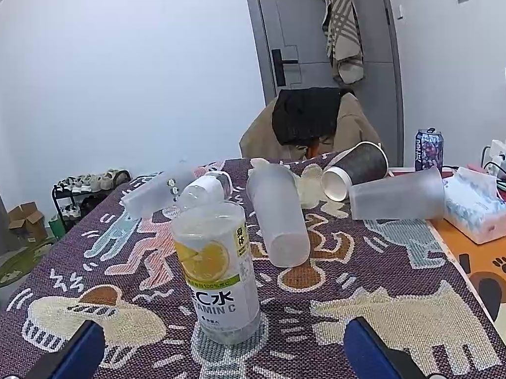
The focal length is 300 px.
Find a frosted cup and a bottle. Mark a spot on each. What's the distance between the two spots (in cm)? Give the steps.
Frosted cup: at (273, 194), depth ≈ 44.2 cm
Bottle: at (210, 234), depth ≈ 22.4 cm
Gap in the image plane ≈ 10.2 cm
Depth gap = 44.2 − 22.4 = 21.8 cm
Distance = √(gap in the image plane² + depth gap²) = √(10.2² + 21.8²) = 24.1 cm
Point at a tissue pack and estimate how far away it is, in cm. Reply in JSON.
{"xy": [476, 210], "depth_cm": 32.9}
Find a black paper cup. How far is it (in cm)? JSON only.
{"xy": [364, 163], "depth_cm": 51.4}
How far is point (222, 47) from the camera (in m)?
1.619
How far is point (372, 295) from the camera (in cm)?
30.3
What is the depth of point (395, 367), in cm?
7.0
